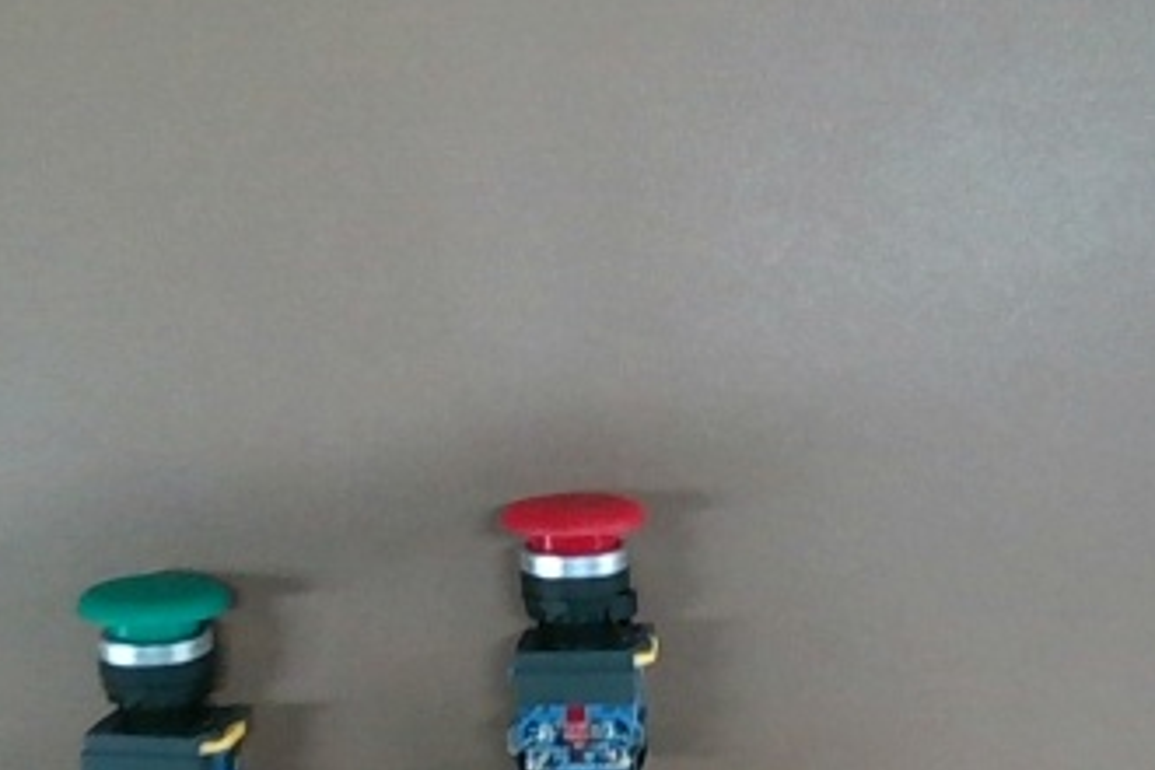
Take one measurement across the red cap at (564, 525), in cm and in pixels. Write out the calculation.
Actual span ≈ 3.7 cm
Edge pixels: (502, 525), (642, 525)
Span in pixels = 642 - 502 = 140 px
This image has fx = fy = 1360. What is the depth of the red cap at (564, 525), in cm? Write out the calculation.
Depth = focal length · actual span / span in pixels = 1360 · 3.7 / 140 = 35.9 cm
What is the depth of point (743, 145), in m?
0.367
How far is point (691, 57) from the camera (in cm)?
36.3
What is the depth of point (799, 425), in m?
0.379
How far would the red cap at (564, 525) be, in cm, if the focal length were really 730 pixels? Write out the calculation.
Depth = focal length · actual span / span in pixels = 730 · 3.7 / 140 = 19.3 cm
